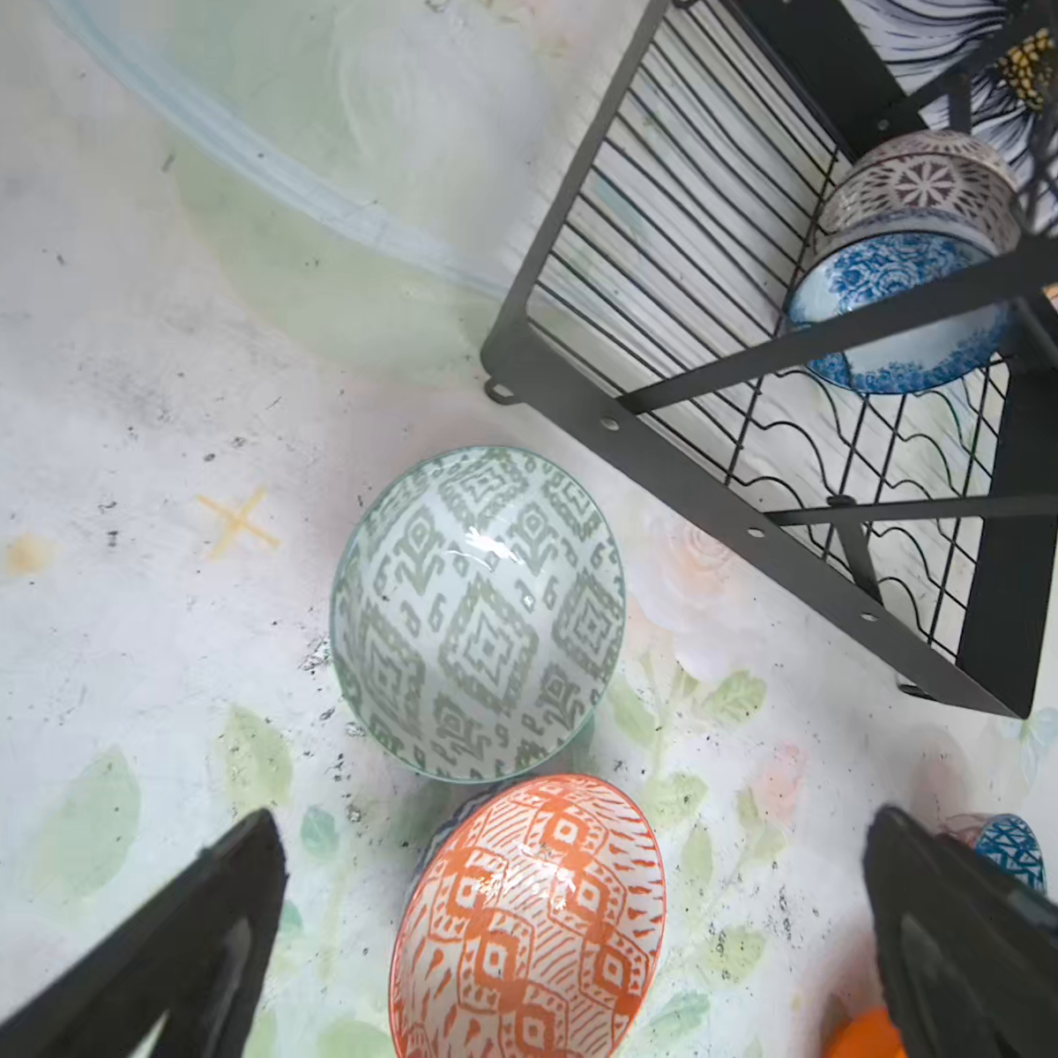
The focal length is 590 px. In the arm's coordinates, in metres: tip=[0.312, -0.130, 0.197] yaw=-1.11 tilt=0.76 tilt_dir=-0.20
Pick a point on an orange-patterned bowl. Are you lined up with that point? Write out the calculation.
Orange-patterned bowl: pixel (531, 931)
Going straight down, the gripper lands at: (377, 702)
Offset right in the image ≈ 0.079 m
Offset up in the image ≈ -0.110 m
Image right, in the arm's axes = (cos(yaw), sin(yaw)) = (cos(-1.11), sin(-1.11)) = (0.445, -0.896)
Image up, in the arm's axes = (-sin(yaw), cos(yaw)) = (0.896, 0.445)
Move = offset right * image right + offset up * image up = 0.079 * (0.445, -0.896) + (-0.110) * (0.896, 0.445) = (-0.063, -0.120) m
Goal = tip + move = (0.312, -0.130) + (-0.063, -0.120) = (0.249, -0.250) m
Distance to move = sqrt((-0.063)^2 + (-0.120)^2) = 0.136 m
Lined up (within 0.02 m)? 0.136 >= 0.02, so no
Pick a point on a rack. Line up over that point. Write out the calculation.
Rack: pixel (613, 310)
Going straight down, the gripper lands at: (377, 702)
Offset right in the image ≈ 0.130 m
Offset up in the image ≈ 0.178 m
Image right, in the arm's axes = (cos(yaw), sin(yaw)) = (cos(-1.11), sin(-1.11)) = (0.445, -0.896)
Image up, in the arm's axes = (-sin(yaw), cos(yaw)) = (0.896, 0.445)
Move = offset right * image right + offset up * image up = 0.130 * (0.445, -0.896) + 0.178 * (0.896, 0.445) = (0.217, -0.037) m
Goal = tip + move = (0.312, -0.130) + (0.217, -0.037) = (0.529, -0.167) m
Distance to move = sqrt(0.217^2 + (-0.037)^2) = 0.220 m
Lined up before the move (within 0.02 m)? 0.220 >= 0.02, so no
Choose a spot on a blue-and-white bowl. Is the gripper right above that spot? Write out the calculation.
Blue-and-white bowl: pixel (883, 266)
Going straight down, the gripper lands at: (377, 702)
Offset right in the image ≈ 0.298 m
Offset up in the image ≈ 0.220 m
Image right, in the arm's axes = (cos(yaw), sin(yaw)) = (cos(-1.11), sin(-1.11)) = (0.445, -0.896)
Image up, in the arm's axes = (-sin(yaw), cos(yaw)) = (0.896, 0.445)
Move = offset right * image right + offset up * image up = 0.298 * (0.445, -0.896) + 0.220 * (0.896, 0.445) = (0.330, -0.169) m
Goal = tip + move = (0.312, -0.130) + (0.330, -0.169) = (0.642, -0.299) m
Distance to move = sqrt(0.330^2 + (-0.169)^2) = 0.371 m
Lined up (within 0.02 m)? 0.371 >= 0.02, so no
